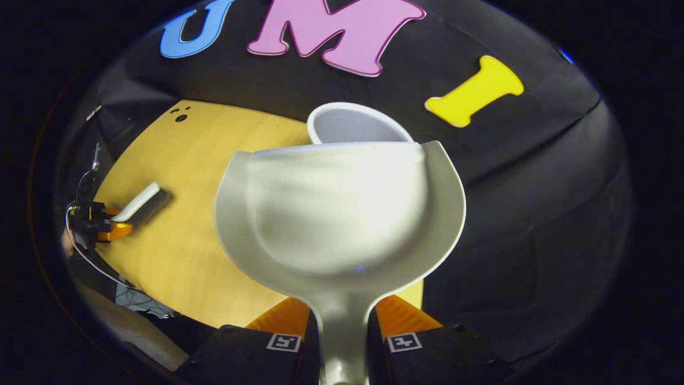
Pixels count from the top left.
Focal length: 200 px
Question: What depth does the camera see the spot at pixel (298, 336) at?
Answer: 6.4 cm.

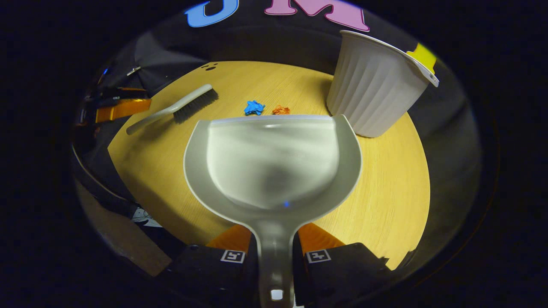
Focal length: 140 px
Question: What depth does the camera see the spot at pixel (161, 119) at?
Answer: 30.9 cm.

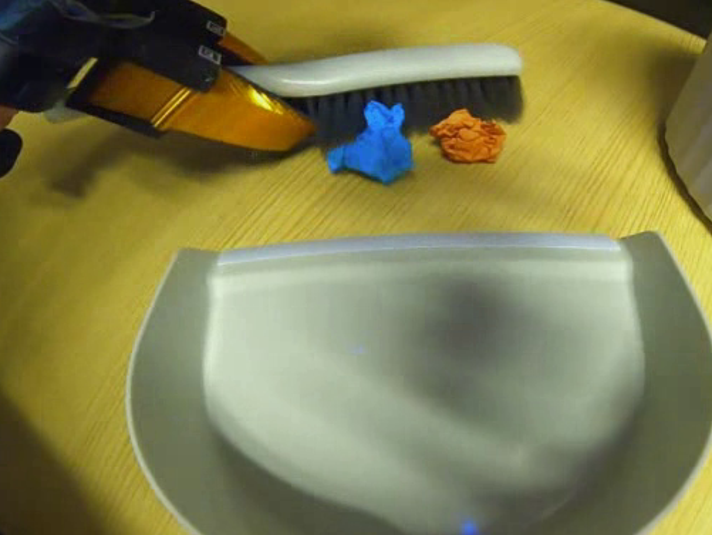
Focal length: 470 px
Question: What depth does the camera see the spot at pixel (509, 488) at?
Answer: 13.6 cm.

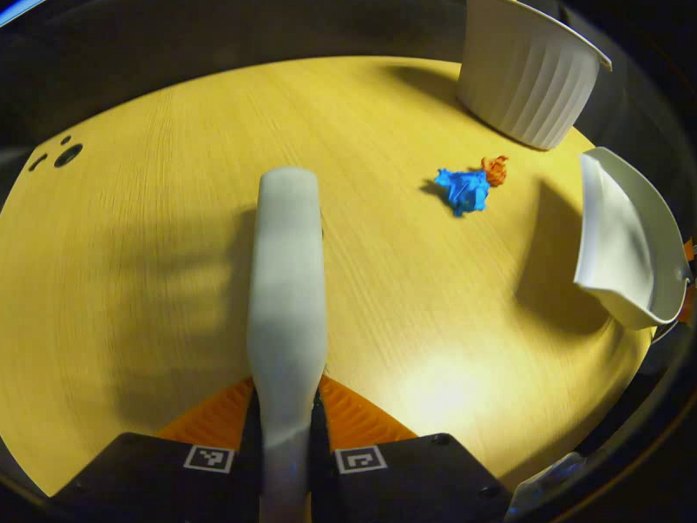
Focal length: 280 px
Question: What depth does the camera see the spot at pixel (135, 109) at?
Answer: 25.1 cm.

